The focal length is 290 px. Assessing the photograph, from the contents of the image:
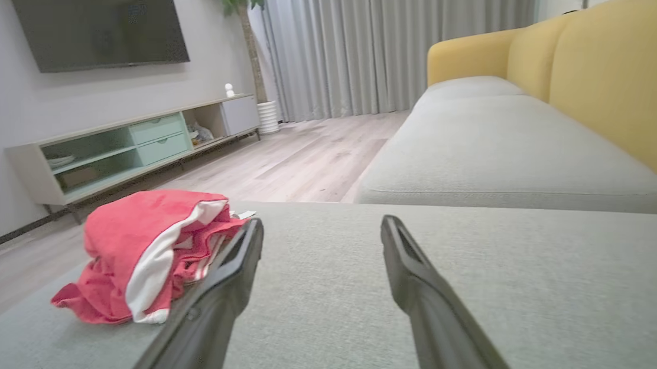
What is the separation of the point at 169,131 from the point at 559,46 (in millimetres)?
2324

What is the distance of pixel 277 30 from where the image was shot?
3.719m

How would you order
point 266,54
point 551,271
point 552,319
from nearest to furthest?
1. point 552,319
2. point 551,271
3. point 266,54

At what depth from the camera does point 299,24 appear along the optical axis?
11.860 feet

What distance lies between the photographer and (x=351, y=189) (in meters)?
1.505

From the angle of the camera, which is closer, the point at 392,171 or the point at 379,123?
the point at 392,171

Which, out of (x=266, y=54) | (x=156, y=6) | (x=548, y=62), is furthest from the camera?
(x=266, y=54)

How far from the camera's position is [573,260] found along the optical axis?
0.269 m

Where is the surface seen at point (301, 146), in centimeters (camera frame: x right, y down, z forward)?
(-24.4, -33.2, 260.6)

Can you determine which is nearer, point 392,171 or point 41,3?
point 392,171

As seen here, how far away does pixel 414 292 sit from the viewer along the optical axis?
3.03 inches

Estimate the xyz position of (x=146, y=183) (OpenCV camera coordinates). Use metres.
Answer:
(-1.419, -0.010, 2.223)

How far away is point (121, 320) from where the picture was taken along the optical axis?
0.274m

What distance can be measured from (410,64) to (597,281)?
11.450 feet

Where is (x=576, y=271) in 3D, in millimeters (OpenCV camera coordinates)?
(218, 77, 253)

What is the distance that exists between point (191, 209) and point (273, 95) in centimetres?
375.1

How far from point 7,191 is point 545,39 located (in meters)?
2.925

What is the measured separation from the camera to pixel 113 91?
6.902 feet

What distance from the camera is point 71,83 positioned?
186.6 centimetres

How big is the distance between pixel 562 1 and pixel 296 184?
220.7cm

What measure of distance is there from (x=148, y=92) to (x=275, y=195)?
1.626 metres

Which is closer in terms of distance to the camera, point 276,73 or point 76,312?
point 76,312

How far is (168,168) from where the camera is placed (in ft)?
8.404
